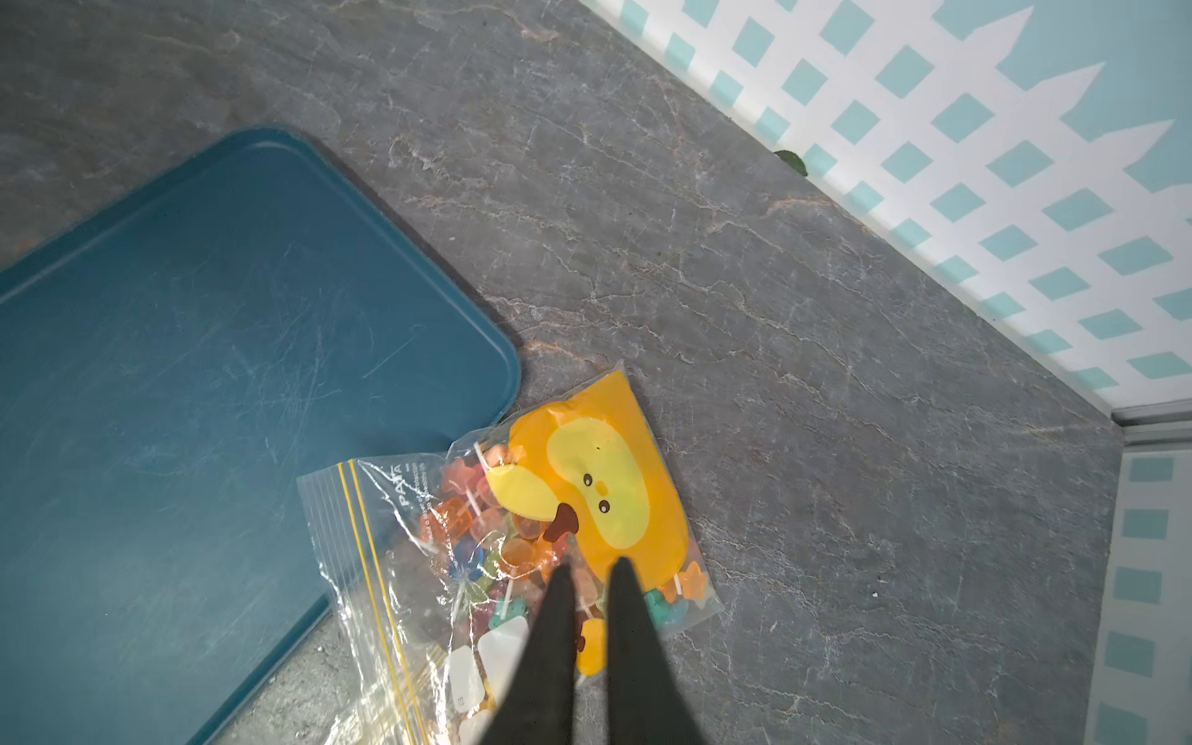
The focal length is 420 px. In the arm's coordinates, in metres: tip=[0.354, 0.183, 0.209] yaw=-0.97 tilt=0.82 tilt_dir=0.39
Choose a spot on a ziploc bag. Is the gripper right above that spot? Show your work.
Ziploc bag: at (444, 536)
Where the gripper would land: (526, 546)
Offset right in the image ≈ -0.050 m
Offset up in the image ≈ 0.005 m
Image right, in the arm's axes = (cos(yaw), sin(yaw)) = (cos(-0.97), sin(-0.97)) = (0.565, -0.825)
Image up, in the arm's axes = (-sin(yaw), cos(yaw)) = (0.825, 0.565)
Move = offset right × image right + offset up × image up = -0.050 × (0.565, -0.825) + 0.005 × (0.825, 0.565) = (-0.024, 0.044) m
Target = tip + move = (0.354, 0.183) + (-0.024, 0.044) = (0.330, 0.227) m
Length of the move = √((-0.024)² + 0.044²) = 0.050 m
Lined up (within 0.02 m)? 0.050 ≥ 0.02, so no
